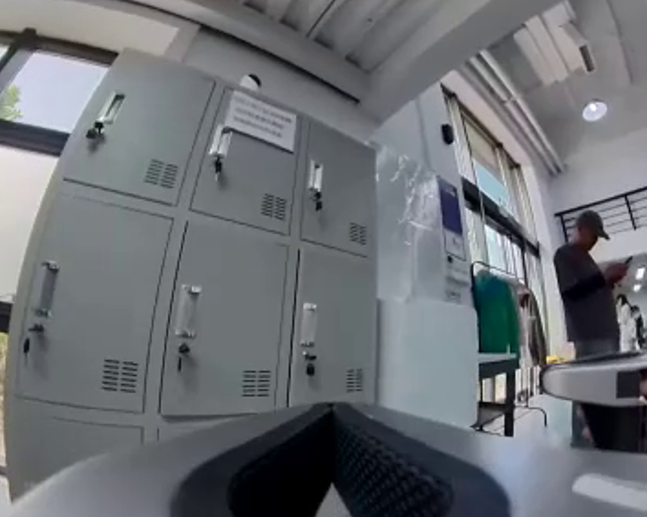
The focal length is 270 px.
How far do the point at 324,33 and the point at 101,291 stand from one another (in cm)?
191.3

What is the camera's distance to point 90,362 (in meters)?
0.422

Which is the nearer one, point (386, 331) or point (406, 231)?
point (386, 331)

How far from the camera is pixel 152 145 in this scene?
58.4 cm

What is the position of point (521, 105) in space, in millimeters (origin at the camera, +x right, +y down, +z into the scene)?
(3716, -2977, 4165)

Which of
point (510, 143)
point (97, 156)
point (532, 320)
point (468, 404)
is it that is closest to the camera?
point (97, 156)

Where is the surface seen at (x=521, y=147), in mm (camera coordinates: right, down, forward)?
(4241, -2468, 4943)

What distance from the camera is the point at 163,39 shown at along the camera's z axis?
1.186m

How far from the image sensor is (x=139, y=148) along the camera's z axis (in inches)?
22.21

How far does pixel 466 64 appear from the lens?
359.7 centimetres

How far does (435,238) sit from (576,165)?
715.2 cm

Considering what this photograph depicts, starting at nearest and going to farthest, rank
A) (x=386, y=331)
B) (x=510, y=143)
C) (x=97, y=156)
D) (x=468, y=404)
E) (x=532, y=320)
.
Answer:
(x=97, y=156)
(x=386, y=331)
(x=468, y=404)
(x=532, y=320)
(x=510, y=143)

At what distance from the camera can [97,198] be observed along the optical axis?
0.495 m

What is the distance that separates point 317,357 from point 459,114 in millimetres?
4593

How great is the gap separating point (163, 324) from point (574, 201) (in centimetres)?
800.3

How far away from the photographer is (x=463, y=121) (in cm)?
391.5

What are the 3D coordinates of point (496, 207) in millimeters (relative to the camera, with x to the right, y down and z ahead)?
(2516, -776, 3593)

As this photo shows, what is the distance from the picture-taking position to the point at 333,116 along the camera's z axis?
1652 mm

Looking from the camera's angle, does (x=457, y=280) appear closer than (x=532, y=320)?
Yes

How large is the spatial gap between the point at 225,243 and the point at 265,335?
0.238 meters

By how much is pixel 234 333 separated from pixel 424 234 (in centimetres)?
93.1

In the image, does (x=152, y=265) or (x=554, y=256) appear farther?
(x=554, y=256)

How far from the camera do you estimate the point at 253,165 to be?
0.726m
